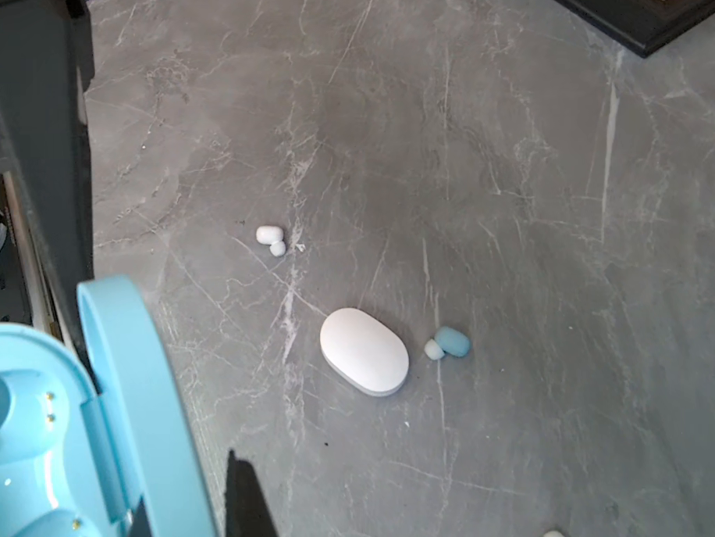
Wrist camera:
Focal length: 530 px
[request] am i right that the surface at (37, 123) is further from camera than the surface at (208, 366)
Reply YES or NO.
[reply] NO
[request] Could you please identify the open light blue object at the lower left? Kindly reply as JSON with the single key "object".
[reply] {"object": "open case"}
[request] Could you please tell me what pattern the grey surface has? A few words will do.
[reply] Marble-like veining
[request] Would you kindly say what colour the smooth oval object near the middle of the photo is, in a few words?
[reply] It is white
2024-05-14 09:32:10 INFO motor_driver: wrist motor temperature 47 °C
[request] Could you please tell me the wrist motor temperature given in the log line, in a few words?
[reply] 47 °C
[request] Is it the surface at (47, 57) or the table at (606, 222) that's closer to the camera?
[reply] surface at (47, 57)
